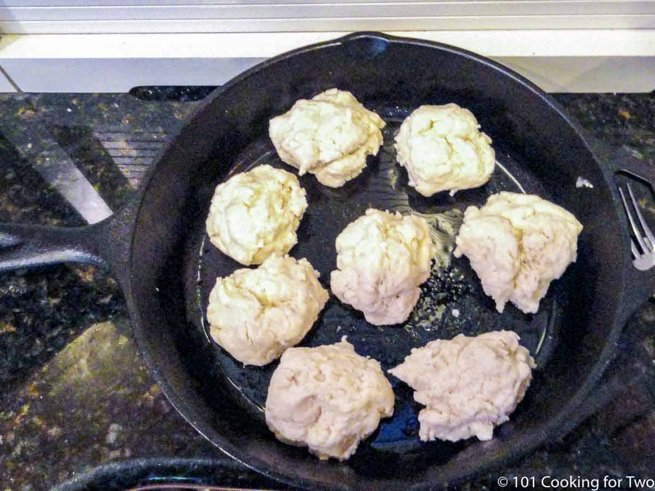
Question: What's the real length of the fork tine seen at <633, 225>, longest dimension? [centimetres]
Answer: Approx. 4.6 centimetres.

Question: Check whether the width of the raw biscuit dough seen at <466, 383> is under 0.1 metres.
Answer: Yes.

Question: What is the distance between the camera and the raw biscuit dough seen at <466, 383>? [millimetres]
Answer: Approx. 517 millimetres.

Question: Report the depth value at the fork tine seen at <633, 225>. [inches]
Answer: Approx. 21.4 inches.

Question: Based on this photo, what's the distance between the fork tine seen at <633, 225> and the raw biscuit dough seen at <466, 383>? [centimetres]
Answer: Approx. 15.7 centimetres.

